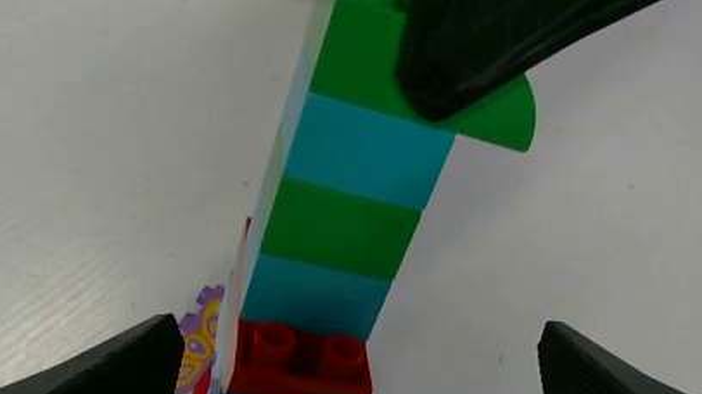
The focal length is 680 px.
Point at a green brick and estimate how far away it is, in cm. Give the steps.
Location: (319, 225)
Edge pixels: (270, 214), (406, 249)
Span in the image = √((406 − 270)² + (249 − 214)²) = 140 px
Physical span ≈ 3.0 cm
Depth = focal length × physical span / span in the image = 680 × 3.0 / 140 = 14.6 cm
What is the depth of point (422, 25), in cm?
11.8
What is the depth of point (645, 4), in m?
0.115
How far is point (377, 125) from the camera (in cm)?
13.1
